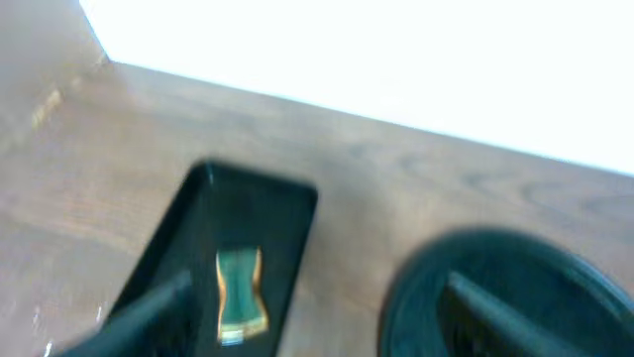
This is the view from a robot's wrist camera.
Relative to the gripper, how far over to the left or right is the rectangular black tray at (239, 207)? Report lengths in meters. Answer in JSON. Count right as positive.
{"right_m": -0.117}

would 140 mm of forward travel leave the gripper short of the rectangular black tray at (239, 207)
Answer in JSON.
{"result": true}

